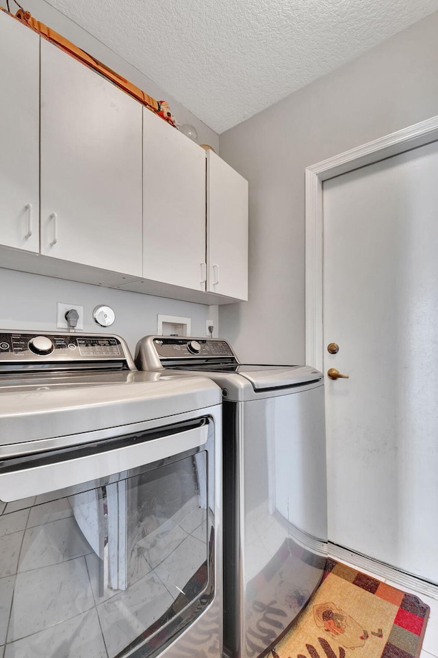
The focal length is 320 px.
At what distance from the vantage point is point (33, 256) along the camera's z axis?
3.75 feet

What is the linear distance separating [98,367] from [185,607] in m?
0.83

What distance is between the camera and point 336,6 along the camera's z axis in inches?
56.7

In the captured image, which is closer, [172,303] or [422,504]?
[422,504]

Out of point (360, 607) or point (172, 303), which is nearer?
point (360, 607)

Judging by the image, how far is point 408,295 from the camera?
62.0 inches

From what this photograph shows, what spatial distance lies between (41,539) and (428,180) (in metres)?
2.00

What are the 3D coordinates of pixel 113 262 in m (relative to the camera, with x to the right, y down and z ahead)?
(-0.44, -0.27, 1.32)

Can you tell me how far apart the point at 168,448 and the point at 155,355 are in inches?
26.6

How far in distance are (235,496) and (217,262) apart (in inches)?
47.9

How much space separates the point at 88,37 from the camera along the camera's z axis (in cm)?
157

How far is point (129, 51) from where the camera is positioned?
167 centimetres

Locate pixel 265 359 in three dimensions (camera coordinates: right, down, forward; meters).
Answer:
(0.29, 0.19, 2.01)

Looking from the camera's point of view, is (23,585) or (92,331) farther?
(92,331)

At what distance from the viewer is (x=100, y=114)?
1.28 m

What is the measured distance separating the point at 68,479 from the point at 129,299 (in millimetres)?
1206

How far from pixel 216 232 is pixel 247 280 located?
0.39 metres

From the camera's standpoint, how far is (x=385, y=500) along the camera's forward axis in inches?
62.6

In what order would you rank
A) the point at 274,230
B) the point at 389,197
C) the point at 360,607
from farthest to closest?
the point at 274,230 > the point at 389,197 > the point at 360,607

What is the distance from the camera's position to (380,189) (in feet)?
5.53

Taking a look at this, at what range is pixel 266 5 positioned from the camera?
1.43 meters

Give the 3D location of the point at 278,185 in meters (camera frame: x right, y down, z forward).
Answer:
(0.38, -0.90, 2.01)

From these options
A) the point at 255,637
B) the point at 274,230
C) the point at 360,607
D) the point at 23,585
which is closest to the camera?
the point at 23,585
